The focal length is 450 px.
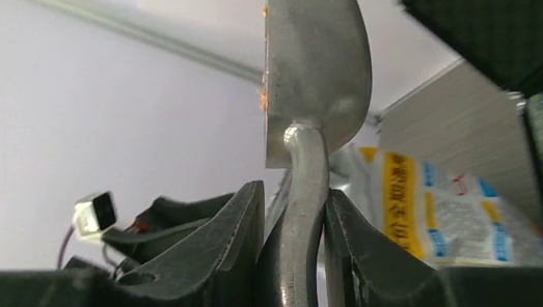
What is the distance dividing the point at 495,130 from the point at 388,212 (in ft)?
1.150

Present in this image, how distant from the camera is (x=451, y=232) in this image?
383 mm

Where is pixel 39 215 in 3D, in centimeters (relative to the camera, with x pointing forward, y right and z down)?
(86.6, -43.1, 11.5)

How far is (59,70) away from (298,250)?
3.165 feet

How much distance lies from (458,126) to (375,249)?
71.1 cm

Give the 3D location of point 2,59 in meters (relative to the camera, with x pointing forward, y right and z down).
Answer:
(0.920, -0.534, -0.188)

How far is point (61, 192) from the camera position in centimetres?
88.7

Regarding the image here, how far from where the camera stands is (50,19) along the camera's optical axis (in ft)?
3.180

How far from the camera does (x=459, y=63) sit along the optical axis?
79.4 cm

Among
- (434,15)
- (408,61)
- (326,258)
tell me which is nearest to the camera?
(326,258)

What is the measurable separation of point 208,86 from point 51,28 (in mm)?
344

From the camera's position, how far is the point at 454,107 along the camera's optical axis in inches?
30.18

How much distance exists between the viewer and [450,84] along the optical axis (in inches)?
31.42

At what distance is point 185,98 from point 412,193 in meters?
0.701

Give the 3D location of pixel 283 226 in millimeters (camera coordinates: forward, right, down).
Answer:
(120, 4, 19)

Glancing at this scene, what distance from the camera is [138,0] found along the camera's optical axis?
0.940 metres

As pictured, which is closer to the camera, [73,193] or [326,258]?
[326,258]

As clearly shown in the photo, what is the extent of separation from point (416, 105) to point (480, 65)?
32.9 centimetres

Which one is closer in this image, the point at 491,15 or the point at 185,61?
the point at 491,15

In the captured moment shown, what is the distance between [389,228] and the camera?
1.260ft

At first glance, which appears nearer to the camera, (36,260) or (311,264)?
(311,264)

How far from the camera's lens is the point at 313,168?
0.452 ft

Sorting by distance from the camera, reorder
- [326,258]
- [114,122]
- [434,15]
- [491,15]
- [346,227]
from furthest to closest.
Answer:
[114,122]
[434,15]
[491,15]
[326,258]
[346,227]
